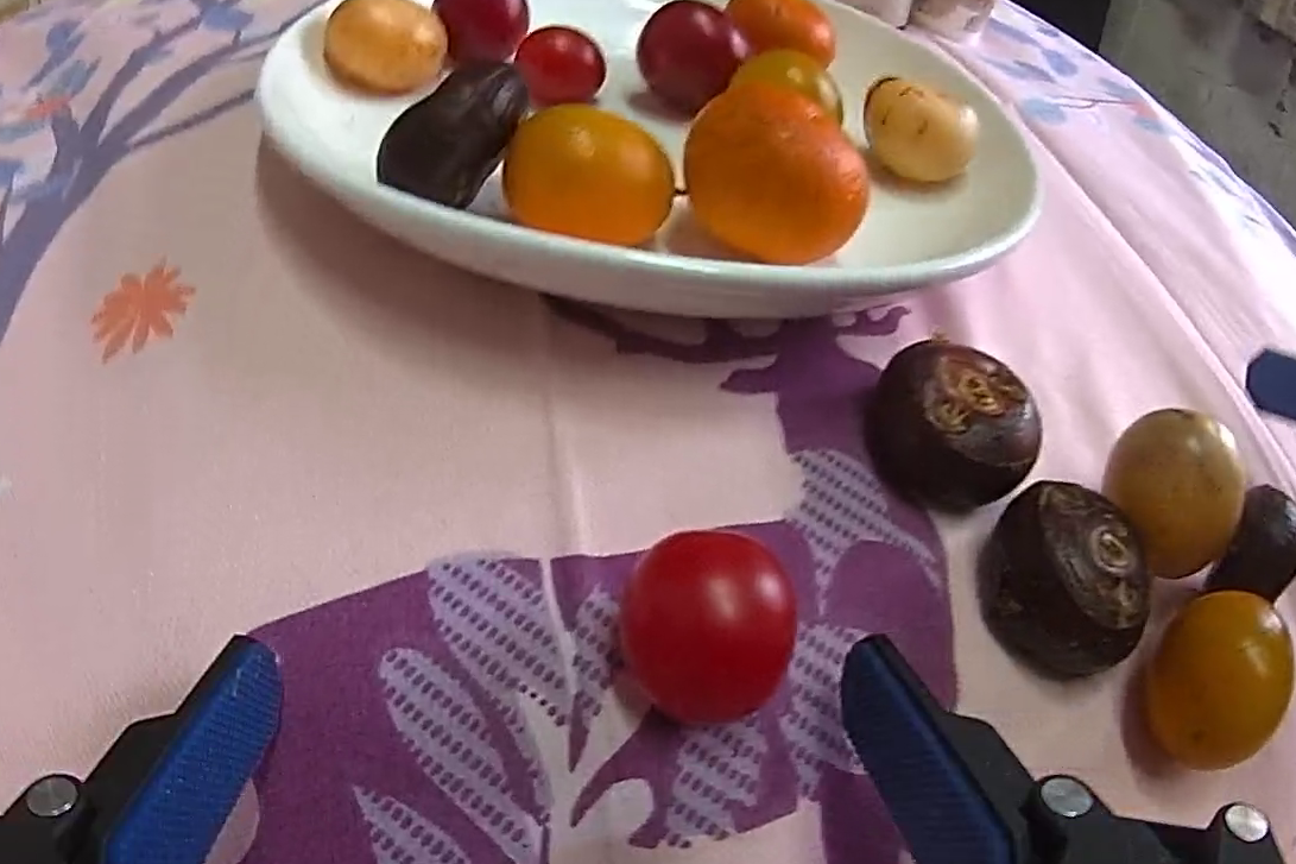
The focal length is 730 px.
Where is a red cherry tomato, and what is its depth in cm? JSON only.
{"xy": [710, 620], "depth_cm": 10.4}
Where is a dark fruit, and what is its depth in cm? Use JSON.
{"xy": [1060, 567], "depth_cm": 11.4}
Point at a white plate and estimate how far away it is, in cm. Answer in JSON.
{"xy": [915, 234], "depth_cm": 19.1}
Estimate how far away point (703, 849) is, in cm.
10.3
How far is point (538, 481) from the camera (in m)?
0.145
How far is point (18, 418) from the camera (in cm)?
14.7
